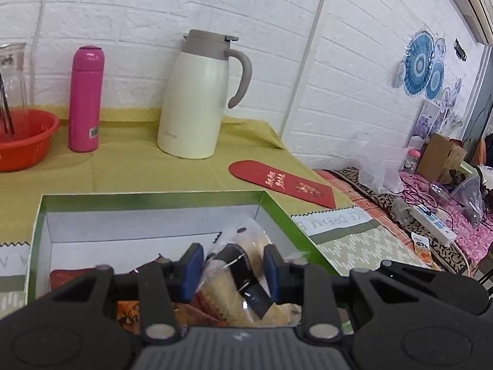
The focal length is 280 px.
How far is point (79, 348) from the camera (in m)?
0.05
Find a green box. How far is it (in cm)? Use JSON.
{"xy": [151, 198], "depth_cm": 30.0}
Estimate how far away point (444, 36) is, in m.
1.00
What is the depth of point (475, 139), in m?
1.98
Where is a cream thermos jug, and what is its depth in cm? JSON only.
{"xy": [199, 98], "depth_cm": 52.0}
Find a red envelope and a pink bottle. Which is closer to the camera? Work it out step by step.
Red envelope: at (280, 182), depth ~ 57.1 cm
Pink bottle: at (86, 100), depth ~ 43.5 cm
Compare the depths: 43.5 < 57.1
Answer: pink bottle
